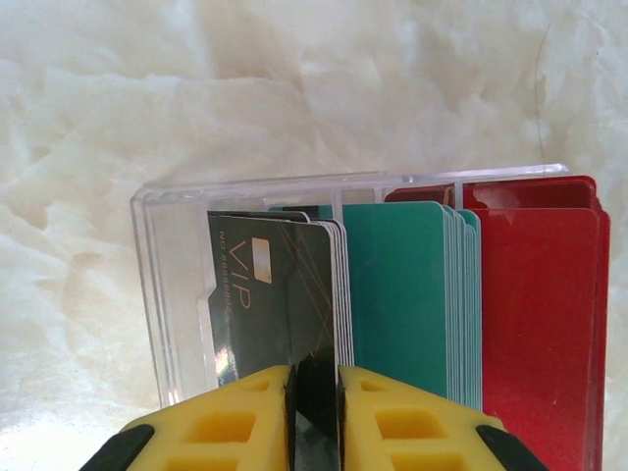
Q: Where along the depth axis is point (65,275), counting from the camera?
[1] 4.8 inches
[2] 16.1 inches
[3] 10.8 inches
[4] 7.2 inches
A: [1] 4.8 inches
Q: What is the Euclidean distance between point (65,275) and point (363,421)?
[1] 1.3 inches
[2] 7.7 inches
[3] 4.2 inches
[4] 2.3 inches
A: [3] 4.2 inches
Q: Range to point (297,365)?
[1] 1.1 inches
[2] 6.7 inches
[3] 3.7 inches
[4] 2.0 inches
A: [3] 3.7 inches
Q: how far away is point (299,239) from the camera in this shot
[1] 6.9 inches
[2] 3.4 inches
[3] 13.9 inches
A: [2] 3.4 inches
Q: Of the two, point (12,133) and point (363,421), which one is farther back?
[1] point (363,421)
[2] point (12,133)
A: [2] point (12,133)
Q: What's the straight distance from point (113,312) over to point (299,239)?
[1] 3.2 inches
[2] 1.5 inches
[3] 0.7 inches
A: [1] 3.2 inches
